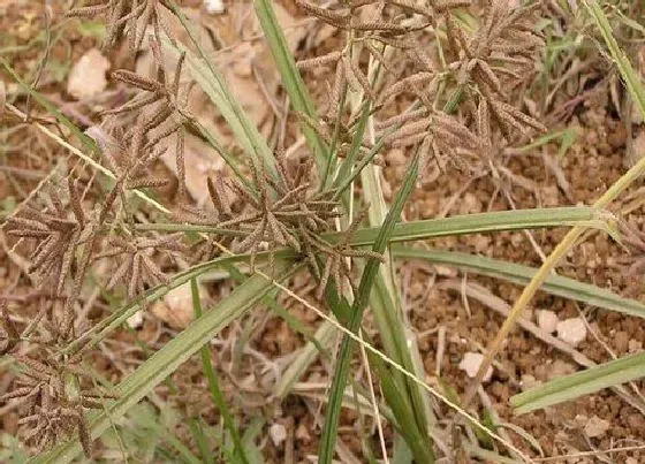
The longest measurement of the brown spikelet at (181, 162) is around 3 cm.
